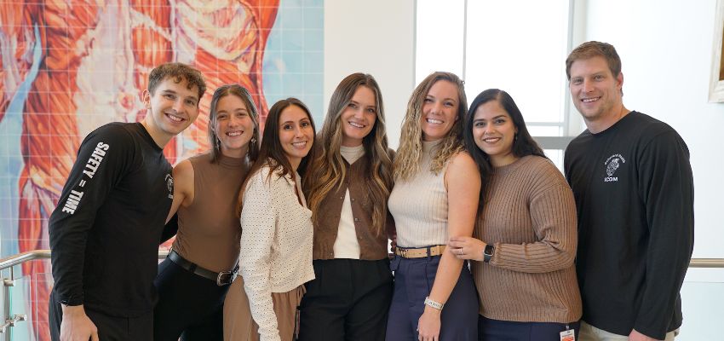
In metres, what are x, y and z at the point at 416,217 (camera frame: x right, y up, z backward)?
(0.22, -0.19, -2.01)

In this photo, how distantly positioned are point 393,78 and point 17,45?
10.6 feet

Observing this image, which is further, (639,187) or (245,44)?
(245,44)

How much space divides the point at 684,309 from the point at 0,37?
538cm

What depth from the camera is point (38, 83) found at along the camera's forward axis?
14.2 ft

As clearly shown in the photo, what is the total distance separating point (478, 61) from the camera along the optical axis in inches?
206

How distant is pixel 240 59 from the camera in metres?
4.39

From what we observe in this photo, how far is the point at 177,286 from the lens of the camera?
202 cm

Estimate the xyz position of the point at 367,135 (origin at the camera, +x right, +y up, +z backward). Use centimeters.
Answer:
(3, 16, -230)

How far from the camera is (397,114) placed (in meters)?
4.41

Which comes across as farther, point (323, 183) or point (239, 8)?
point (239, 8)

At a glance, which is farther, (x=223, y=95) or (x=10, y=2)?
(x=10, y=2)

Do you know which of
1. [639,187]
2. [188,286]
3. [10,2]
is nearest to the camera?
[639,187]

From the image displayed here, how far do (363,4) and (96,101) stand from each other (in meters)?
2.48

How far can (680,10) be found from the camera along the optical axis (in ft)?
11.3

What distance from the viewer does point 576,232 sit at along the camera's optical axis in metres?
1.77

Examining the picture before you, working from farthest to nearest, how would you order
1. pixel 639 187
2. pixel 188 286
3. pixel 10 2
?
pixel 10 2, pixel 188 286, pixel 639 187

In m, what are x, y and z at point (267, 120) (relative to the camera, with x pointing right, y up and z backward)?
(-0.39, 0.21, -2.10)

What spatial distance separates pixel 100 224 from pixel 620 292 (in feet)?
6.03

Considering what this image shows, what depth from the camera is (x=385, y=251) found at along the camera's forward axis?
7.13 feet

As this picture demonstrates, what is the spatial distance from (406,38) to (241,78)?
4.89 ft

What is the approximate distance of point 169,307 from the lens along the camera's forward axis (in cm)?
202

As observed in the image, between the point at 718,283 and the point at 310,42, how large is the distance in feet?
11.1
